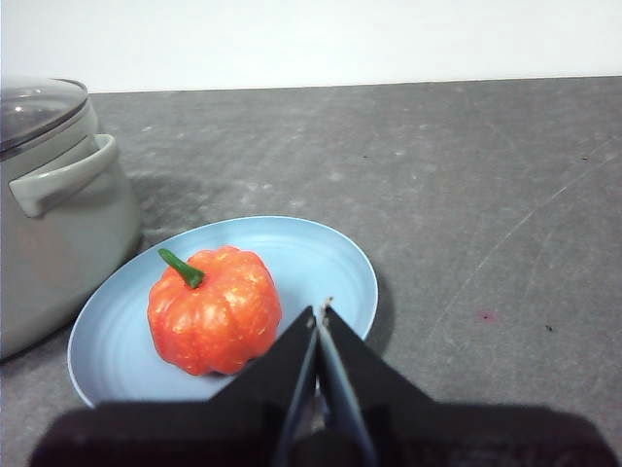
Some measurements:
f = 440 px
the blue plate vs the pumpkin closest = pumpkin
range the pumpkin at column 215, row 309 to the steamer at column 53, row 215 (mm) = 127
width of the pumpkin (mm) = 74
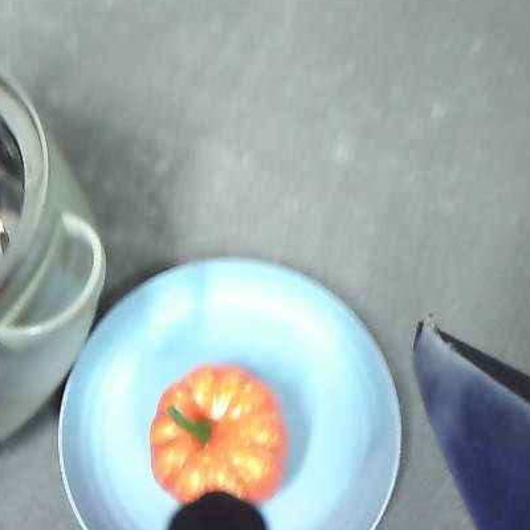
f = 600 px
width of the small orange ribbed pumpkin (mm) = 72
